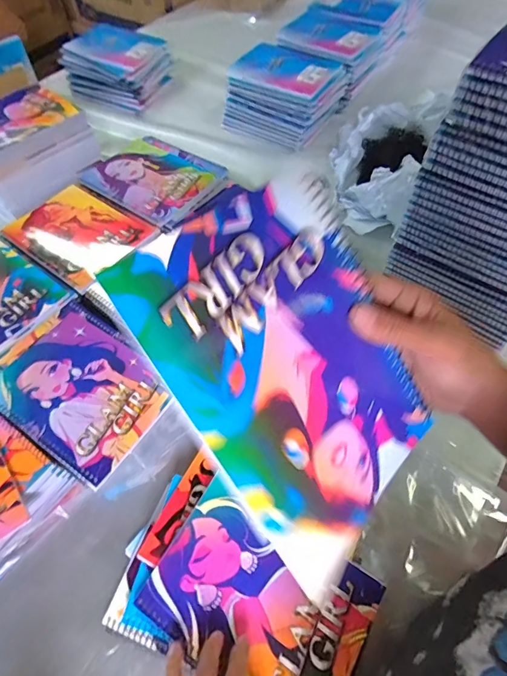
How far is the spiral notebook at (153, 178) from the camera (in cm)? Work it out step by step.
Endpoints: (80, 183), (227, 172)
Physical span ~ 25.6 cm
Apparent span = sqrt((227 - 80)**2 + (183 - 172)**2) = 147 px
Focal length ~ 400 px
Depth = focal length * physical span / apparent span = 400 * 25.6 / 147 = 69.7 cm
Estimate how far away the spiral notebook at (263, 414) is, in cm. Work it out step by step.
Endpoints: (109, 266), (323, 598)
Physical span ~ 22.0 cm
Apparent span = sqrt((323 - 109)**2 + (598 - 266)**2) = 395 px
Depth = focal length * physical span / apparent span = 400 * 22.0 / 395 = 22.3 cm
